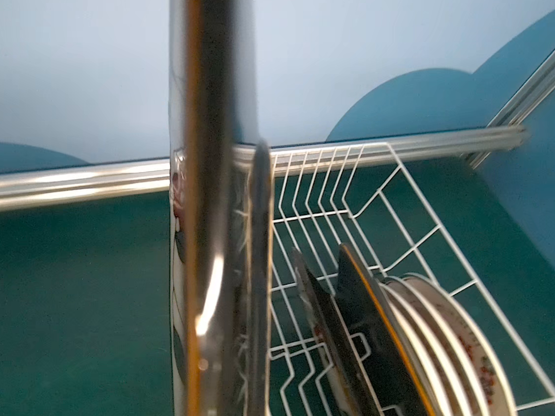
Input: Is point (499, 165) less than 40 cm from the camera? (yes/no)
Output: no
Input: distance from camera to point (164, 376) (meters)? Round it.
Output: It's 0.37 m away.
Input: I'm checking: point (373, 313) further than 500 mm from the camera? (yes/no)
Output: no
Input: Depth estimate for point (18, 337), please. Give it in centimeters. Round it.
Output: It's about 34 cm away.
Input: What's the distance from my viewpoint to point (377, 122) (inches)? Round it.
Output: Close to 26 in.
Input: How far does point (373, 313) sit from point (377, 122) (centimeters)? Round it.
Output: Close to 45 cm.
